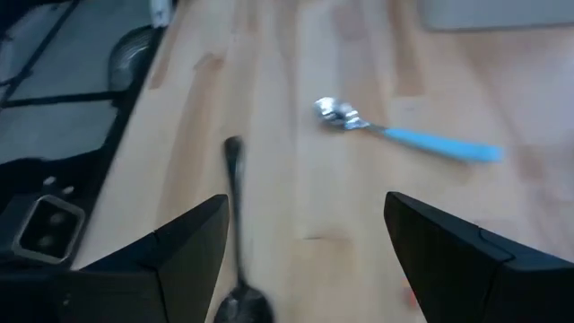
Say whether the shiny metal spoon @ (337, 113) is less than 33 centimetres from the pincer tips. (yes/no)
Yes.
